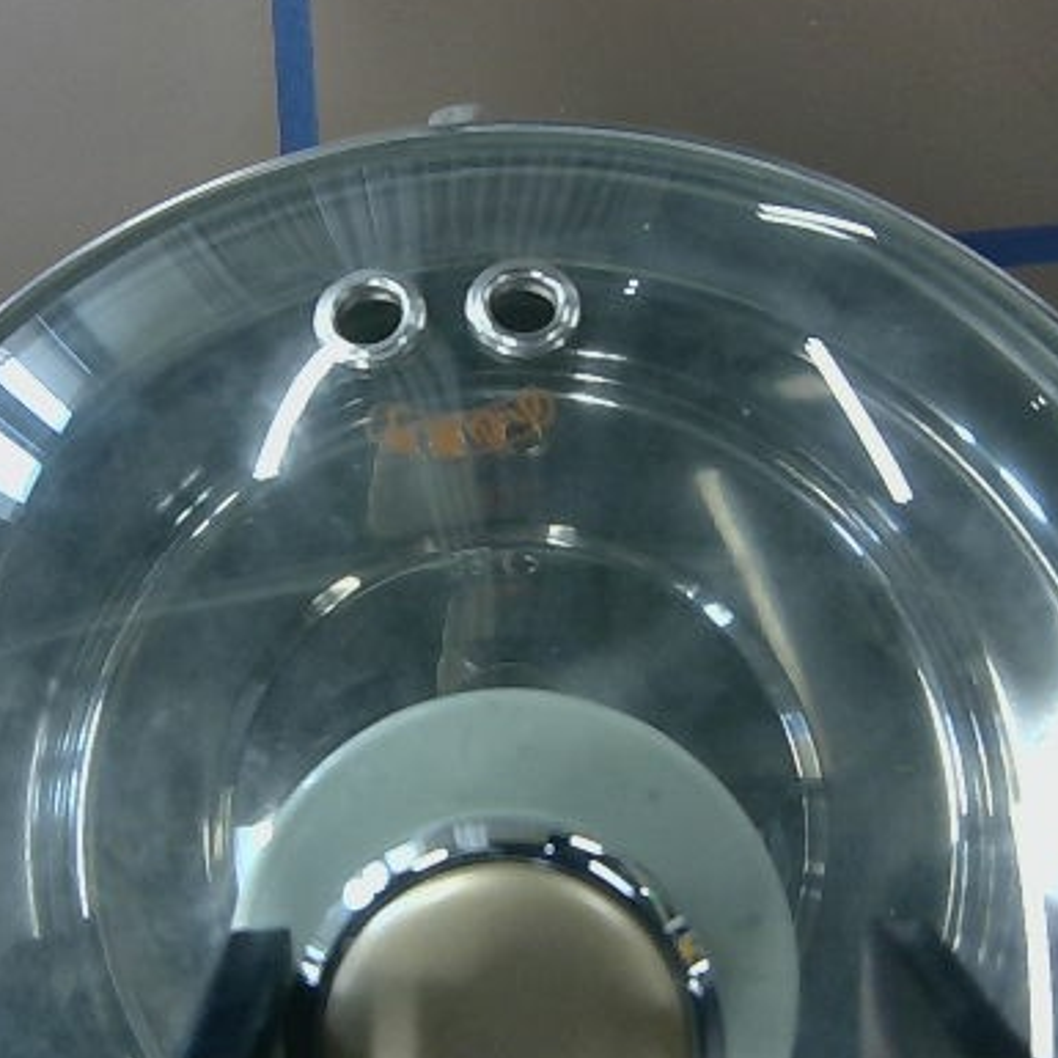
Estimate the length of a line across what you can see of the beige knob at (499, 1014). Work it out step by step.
Actual size ≈ 3.9 cm
Edges: (325, 1014), (688, 1014)
Size in pixels = 688 − 325 = 363 px
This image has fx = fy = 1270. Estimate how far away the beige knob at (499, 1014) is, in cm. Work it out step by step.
Depth = focal length × actual size ÷ size in pixels = 1270 × 3.9 ÷ 363 = 13.6 cm
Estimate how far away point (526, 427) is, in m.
0.20
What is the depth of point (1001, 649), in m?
0.19
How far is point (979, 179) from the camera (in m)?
0.33
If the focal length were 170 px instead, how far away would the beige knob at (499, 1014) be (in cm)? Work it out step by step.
Depth = focal length × actual size ÷ size in pixels = 170 × 3.9 ÷ 363 = 1.8 cm
